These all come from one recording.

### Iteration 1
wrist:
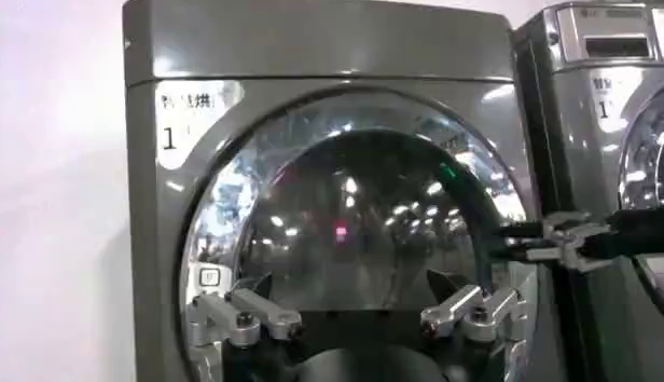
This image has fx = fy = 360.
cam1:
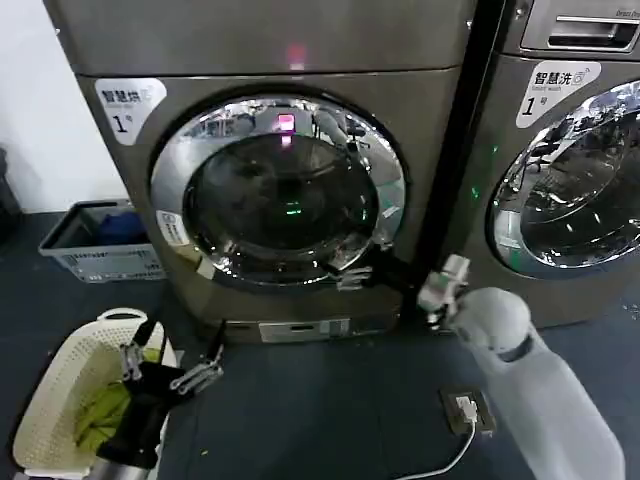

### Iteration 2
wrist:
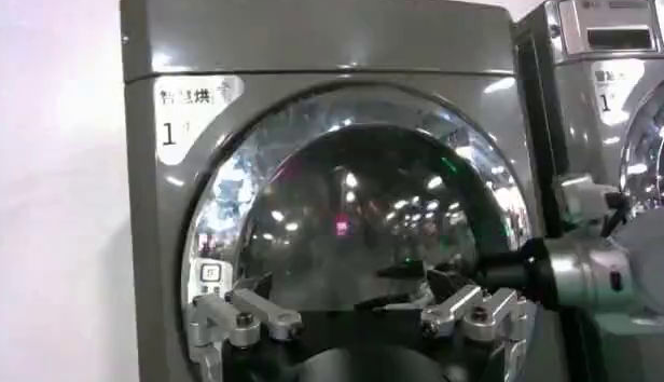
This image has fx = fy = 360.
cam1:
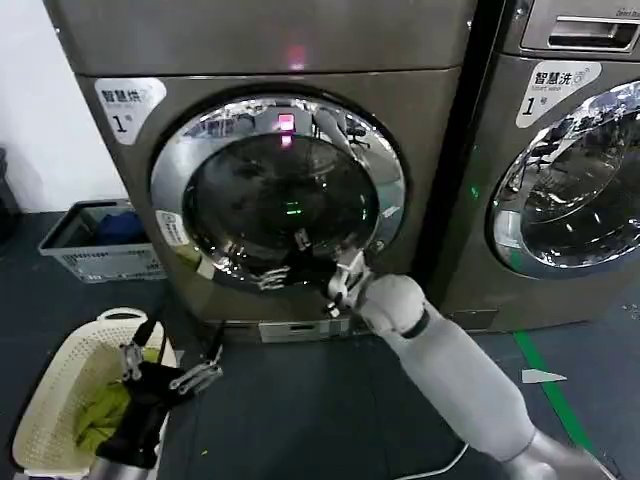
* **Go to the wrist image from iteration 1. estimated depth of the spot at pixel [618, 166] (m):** 0.63
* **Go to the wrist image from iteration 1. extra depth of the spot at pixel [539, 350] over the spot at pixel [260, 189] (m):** 0.09
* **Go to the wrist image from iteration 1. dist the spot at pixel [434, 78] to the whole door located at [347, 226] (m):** 0.30
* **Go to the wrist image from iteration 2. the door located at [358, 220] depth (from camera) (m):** 0.59
